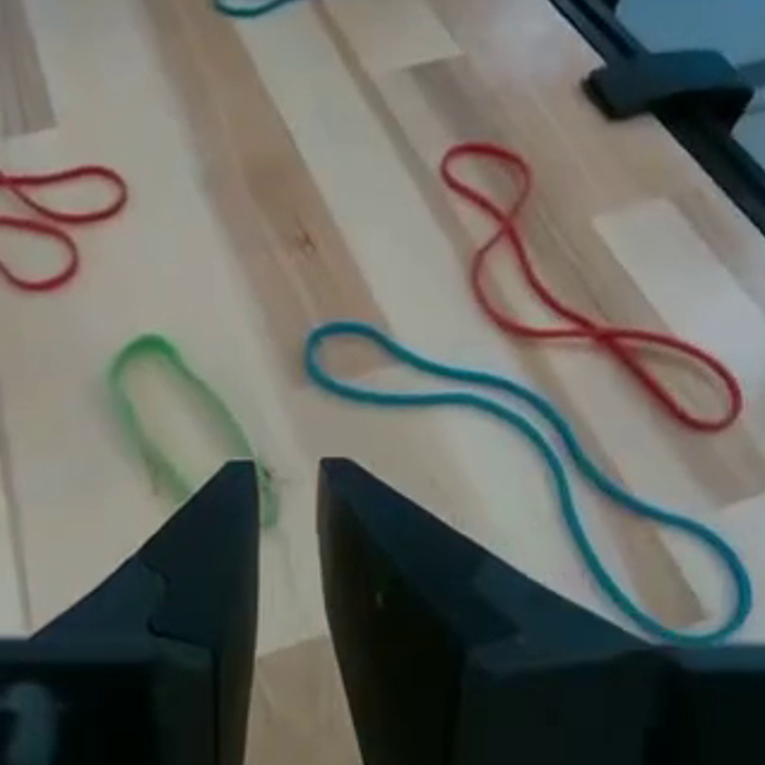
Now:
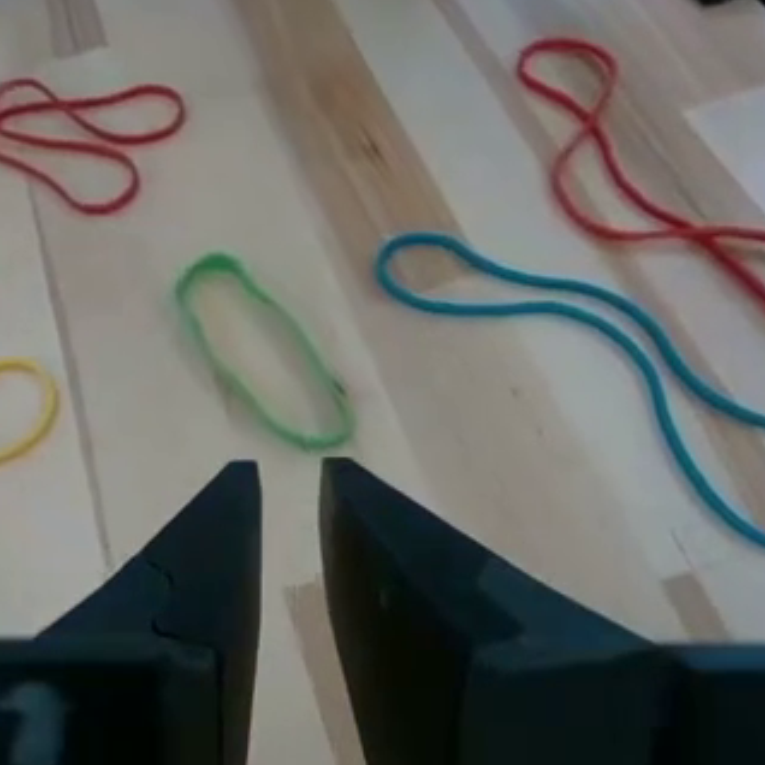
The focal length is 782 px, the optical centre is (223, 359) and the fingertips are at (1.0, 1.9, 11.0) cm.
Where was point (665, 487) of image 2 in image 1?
[569, 577]
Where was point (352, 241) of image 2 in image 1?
[282, 328]
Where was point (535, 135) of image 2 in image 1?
[456, 234]
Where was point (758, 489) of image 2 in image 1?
[654, 580]
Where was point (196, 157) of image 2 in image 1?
[136, 239]
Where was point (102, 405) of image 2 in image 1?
[31, 483]
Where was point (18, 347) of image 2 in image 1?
out of view
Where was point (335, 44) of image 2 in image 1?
[274, 138]
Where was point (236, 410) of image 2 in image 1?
[164, 492]
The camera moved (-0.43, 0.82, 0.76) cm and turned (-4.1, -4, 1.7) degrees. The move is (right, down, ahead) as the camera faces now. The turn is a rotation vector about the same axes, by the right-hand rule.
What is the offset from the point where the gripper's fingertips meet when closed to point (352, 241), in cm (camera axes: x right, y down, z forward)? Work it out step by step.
Same point in image 1: (282, 328)
Lens distortion: small
Corrected for the turn = (282, 328) rotated by (4.1, 4, -1.7) degrees = (336, 269)
Shift in y = 269 - 241 = 28 px
Pixels from centre = 269 - 359 = -90 px
Depth = (focal length · move down - pixels from centre · move ahead) / shift = (782 · 0.82 - (-90) · 0.76) / 28 = (641.24 - (-68.4)) / 28 = 709.64 / 28 = 25.3 cm
Right of the camera = (x - centre x) · depth / focal length = (352 - 223) · 25.3 / 782 = 4.2 cm
Down from the camera = (y - centre y) · depth / focal length = (241 - 359) · 25.3 / 782 = -3.8 cm
Offset = (right, down, depth) - fingertips = (4.2, -3.8, 25.3) - (1.0, 1.9, 11.0) = (3.2, -5.7, 14.3) cm
Would closing now pinch that exact spot? no
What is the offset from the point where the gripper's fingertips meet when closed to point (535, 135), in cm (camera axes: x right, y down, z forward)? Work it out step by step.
Same point in image 1: (456, 234)
Lens distortion: small
Corrected for the turn = (456, 234) rotated by (4.1, 4, -1.7) degrees = (516, 164)
Shift in y = 164 - 135 = 29 px
Pixels from centre = 164 - 359 = -195 px
Depth = (focal length · move down - pixels from centre · move ahead) / shift = (782 · 0.82 - (-195) · 0.76) / 29 = (641.24 - (-148.2)) / 29 = 789.44 / 29 = 27.2 cm
Right of the camera = (x - centre x) · depth / focal length = (535 - 223) · 27.2 / 782 = 10.9 cm
Down from the camera = (y - centre y) · depth / focal length = (135 - 359) · 27.2 / 782 = -7.8 cm
Offset = (right, down, depth) - fingertips = (10.9, -7.8, 27.2) - (1.0, 1.9, 11.0) = (9.9, -9.7, 16.2) cm
Would closing now pinch that exact spot? no
